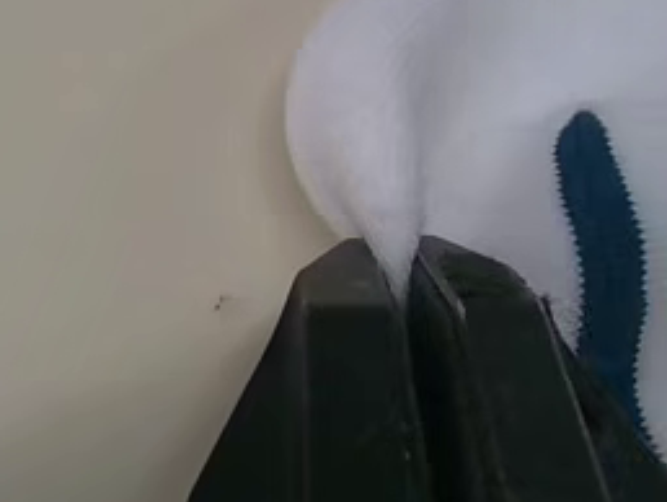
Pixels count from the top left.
Give the depth of the point at 409,55 relative to the camera. Reply in plain English.

Close to 111 millimetres.

what is distance of the point at 567,89 to the camera
Reply in plain English.

Roughly 118 millimetres.

So how far away from us is the point at 195,218 in this picture? Reply in plain English.

Depth: 109 millimetres.

How far does the camera sit from the point at 551,384? Reply in plain English.

Roughly 71 millimetres.

